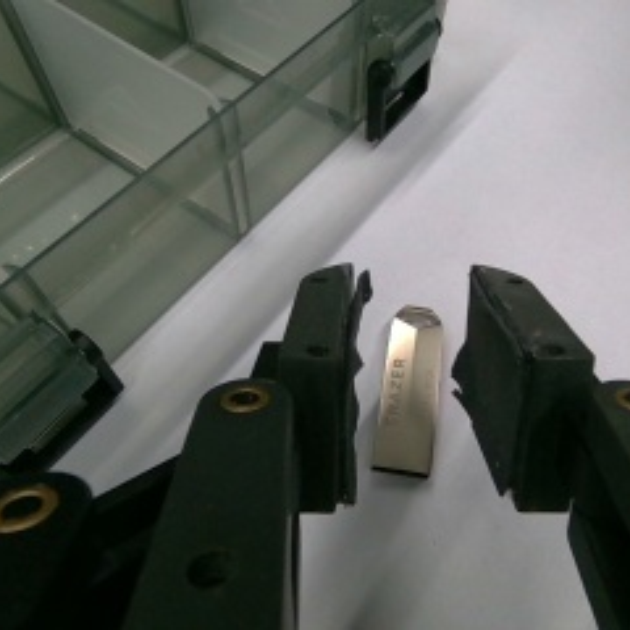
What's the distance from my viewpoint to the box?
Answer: 14 cm
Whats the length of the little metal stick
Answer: 4 cm
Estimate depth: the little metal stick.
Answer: 12 cm
